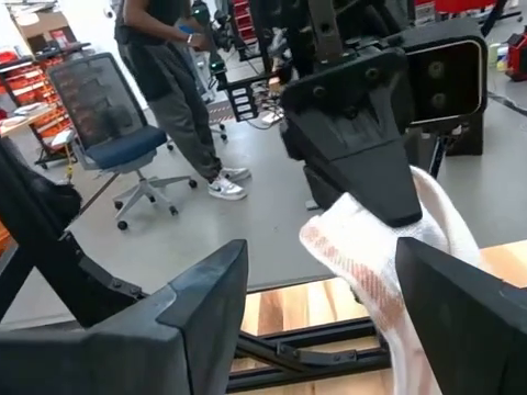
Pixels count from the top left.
Q: Lateral offset direction of the towel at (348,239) relative to the TCP: left or right?
A: right
Q: What is the depth gap between the gripper fingertips and the towel, along the approach direction only (millimeters)? Number only.
A: 26
